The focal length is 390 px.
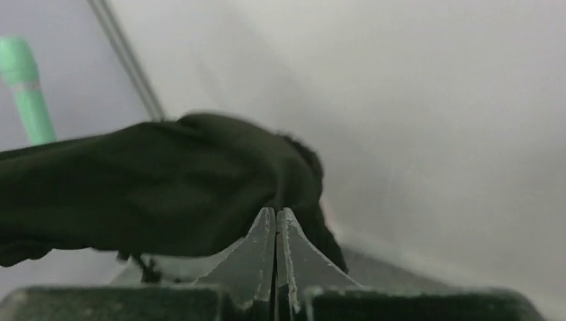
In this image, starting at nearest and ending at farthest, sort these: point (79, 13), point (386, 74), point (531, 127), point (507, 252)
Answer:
point (531, 127), point (386, 74), point (507, 252), point (79, 13)

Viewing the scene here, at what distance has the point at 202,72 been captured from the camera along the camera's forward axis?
74.2cm

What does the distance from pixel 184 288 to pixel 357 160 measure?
0.608m

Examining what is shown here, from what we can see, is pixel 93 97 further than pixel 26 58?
Yes

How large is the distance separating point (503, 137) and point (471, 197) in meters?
0.110

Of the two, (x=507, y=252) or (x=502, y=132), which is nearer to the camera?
(x=502, y=132)

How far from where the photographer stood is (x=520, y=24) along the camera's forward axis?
1.247ft

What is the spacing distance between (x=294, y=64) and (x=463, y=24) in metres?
0.247

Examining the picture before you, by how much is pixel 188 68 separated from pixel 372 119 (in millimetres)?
392

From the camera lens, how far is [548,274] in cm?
52.6

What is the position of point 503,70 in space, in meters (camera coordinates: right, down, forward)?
(0.233, -0.095, 0.413)

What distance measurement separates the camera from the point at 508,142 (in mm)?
455

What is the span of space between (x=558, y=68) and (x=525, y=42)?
0.040 m

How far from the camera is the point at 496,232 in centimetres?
54.0

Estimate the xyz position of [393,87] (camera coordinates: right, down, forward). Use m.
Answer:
(0.143, -0.094, 0.507)

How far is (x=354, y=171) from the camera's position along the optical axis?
0.647m

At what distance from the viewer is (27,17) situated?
2.300 ft

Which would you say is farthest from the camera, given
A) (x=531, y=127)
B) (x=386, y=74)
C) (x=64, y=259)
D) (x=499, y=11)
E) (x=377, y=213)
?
(x=64, y=259)

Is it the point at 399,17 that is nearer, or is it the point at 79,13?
the point at 399,17

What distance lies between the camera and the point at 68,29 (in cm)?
75.7

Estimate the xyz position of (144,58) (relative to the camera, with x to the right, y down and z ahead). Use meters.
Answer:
(-0.300, -0.220, 0.843)

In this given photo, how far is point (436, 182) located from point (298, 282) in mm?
524

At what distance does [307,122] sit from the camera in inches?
25.44
